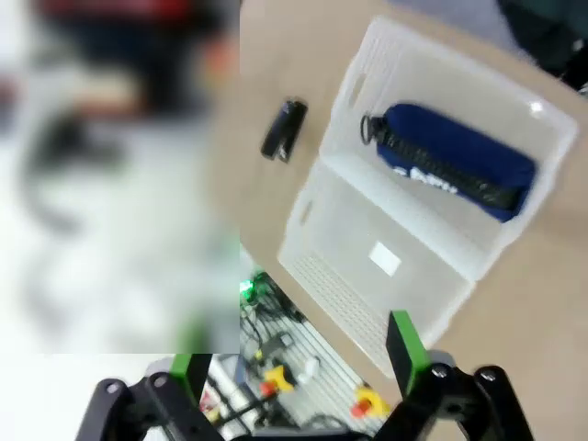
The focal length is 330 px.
[INFO] the spot at x=413, y=89 depth (from camera): 0.43 m.
[INFO] the spot at x=499, y=357 camera depth: 0.39 m.
[INFO] true distance the spot at x=179, y=411 to the spot at x=407, y=294: 0.47 m.
